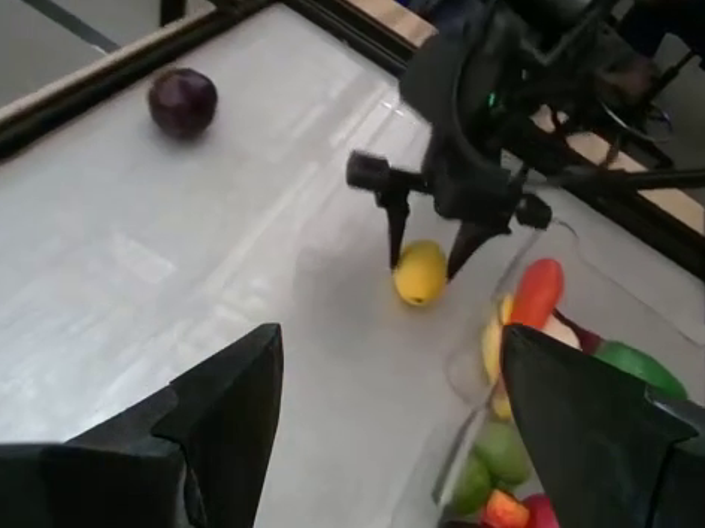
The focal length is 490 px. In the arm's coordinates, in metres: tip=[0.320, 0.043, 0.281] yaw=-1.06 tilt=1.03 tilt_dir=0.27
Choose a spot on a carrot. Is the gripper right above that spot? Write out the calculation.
Carrot: at (541, 282)
Going straight down, the gripper lands at: (211, 526)
Error right in the picture: about 0.248 m
Error up in the picture: about 0.195 m
Picture right, in the arm's axes = (cos(yaw), sin(yaw)) = (cos(-1.06), sin(-1.06)) = (0.489, -0.872)
Picture up, in the arm's axes = (-sin(yaw), cos(yaw)) = (0.872, 0.489)
Move = error right * picture right + error up * picture up = 0.248 * (0.489, -0.872) + 0.195 * (0.872, 0.489) = (0.291, -0.121) m
New position = tip + move = (0.320, 0.043) + (0.291, -0.121) = (0.611, -0.078) m
Distance to move = sqrt(0.291^2 + (-0.121)^2) = 0.315 m
Lined up (within 0.02 m)? 0.315 >= 0.02, so no
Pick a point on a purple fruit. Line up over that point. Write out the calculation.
Purple fruit: at (182, 94)
Going straight down, the gripper lands at: (211, 526)
Error right in the picture: about -0.093 m
Error up in the picture: about 0.350 m
Picture right, in the arm's axes = (cos(yaw), sin(yaw)) = (cos(-1.06), sin(-1.06)) = (0.489, -0.872)
Picture up, in the arm's axes = (-sin(yaw), cos(yaw)) = (0.872, 0.489)
Move = error right * picture right + error up * picture up = -0.093 * (0.489, -0.872) + 0.350 * (0.872, 0.489) = (0.260, 0.252) m
New position = tip + move = (0.320, 0.043) + (0.260, 0.252) = (0.580, 0.295) m
Distance to move = sqrt(0.260^2 + 0.252^2) = 0.362 m
Already lined up (within 0.02 m)? 0.362 >= 0.02, so no
